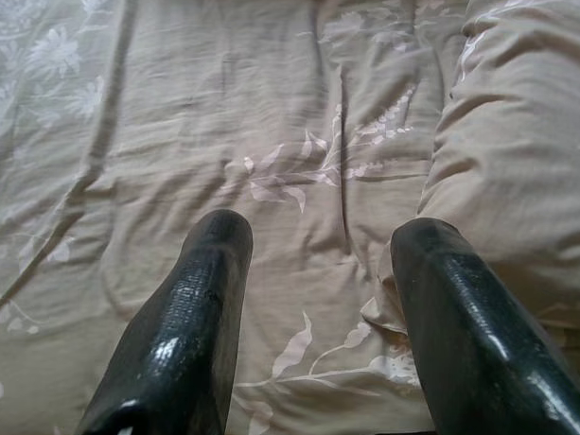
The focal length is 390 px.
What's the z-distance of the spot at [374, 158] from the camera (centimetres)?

43.0

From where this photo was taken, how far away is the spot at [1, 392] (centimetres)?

37.4

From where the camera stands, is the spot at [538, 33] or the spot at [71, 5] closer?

spot at [538, 33]

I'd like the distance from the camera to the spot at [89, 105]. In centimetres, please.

48.5

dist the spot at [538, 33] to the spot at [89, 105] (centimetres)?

50.8

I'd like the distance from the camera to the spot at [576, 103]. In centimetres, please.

31.1

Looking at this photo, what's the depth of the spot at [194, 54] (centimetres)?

50.4

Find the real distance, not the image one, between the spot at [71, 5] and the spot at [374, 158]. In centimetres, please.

49.8

